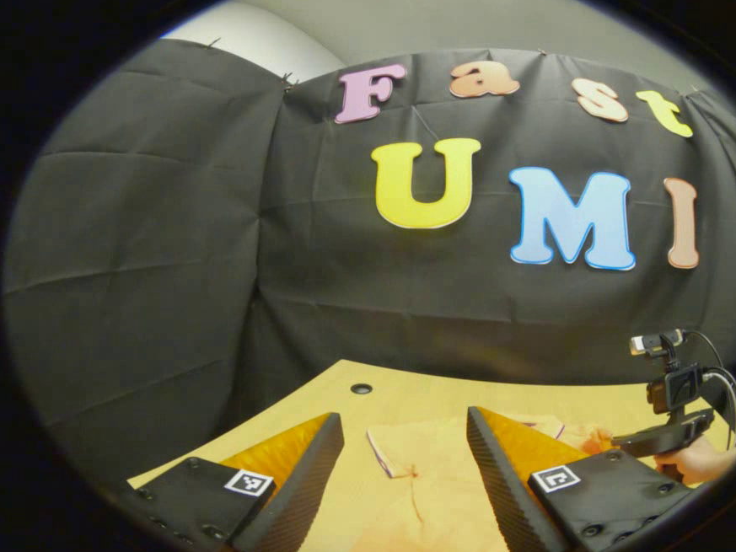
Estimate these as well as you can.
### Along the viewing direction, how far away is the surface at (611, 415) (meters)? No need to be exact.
Approximately 0.35 meters.

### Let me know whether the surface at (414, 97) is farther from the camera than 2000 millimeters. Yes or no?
No.

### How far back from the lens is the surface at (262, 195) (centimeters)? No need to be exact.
Approximately 115 centimeters.

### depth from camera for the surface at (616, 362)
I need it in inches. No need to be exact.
Approximately 19 inches.

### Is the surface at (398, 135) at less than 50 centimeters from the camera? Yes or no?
No.

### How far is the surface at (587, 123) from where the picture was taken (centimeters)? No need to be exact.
Approximately 53 centimeters.

